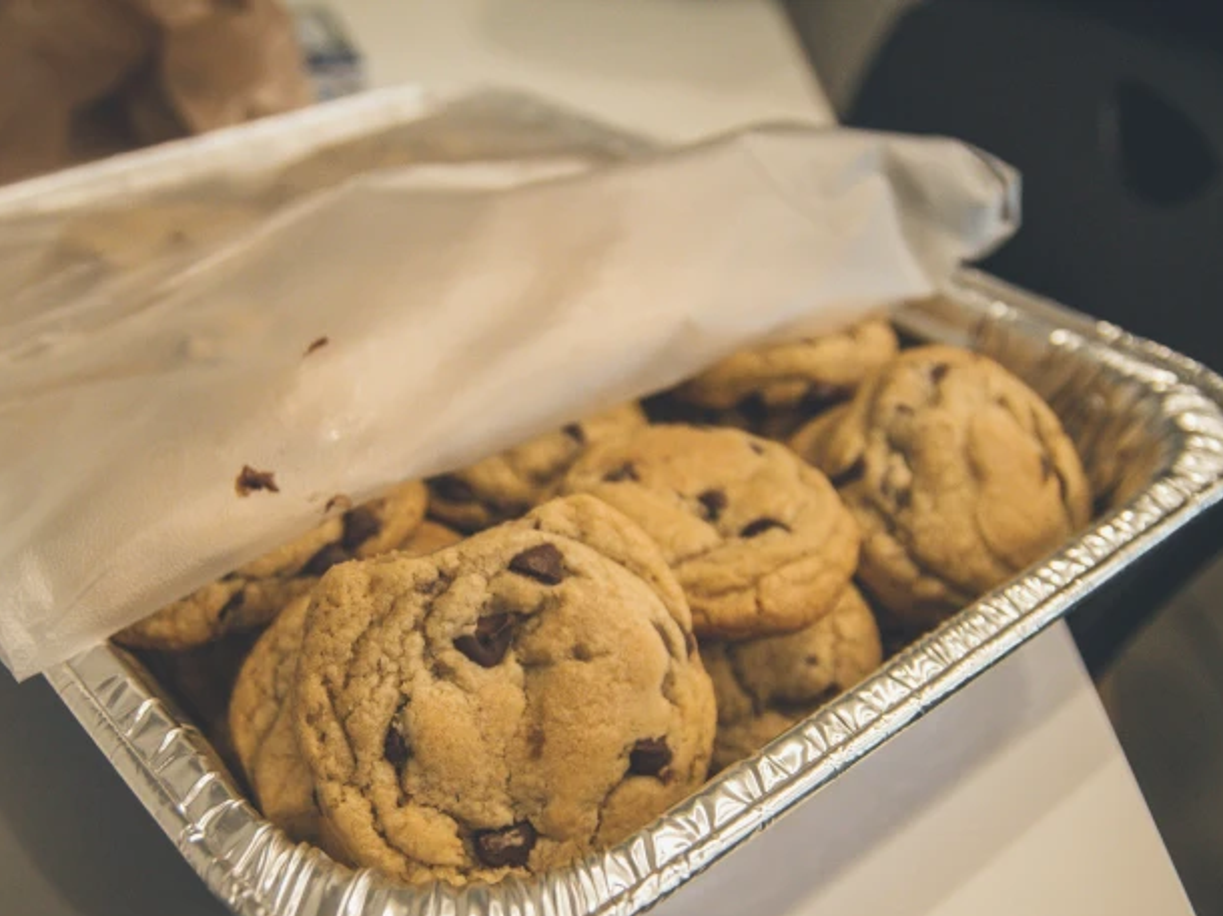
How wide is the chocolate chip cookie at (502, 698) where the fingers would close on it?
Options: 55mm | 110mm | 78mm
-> 78mm
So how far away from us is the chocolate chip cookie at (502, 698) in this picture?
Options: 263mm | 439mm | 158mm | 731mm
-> 263mm
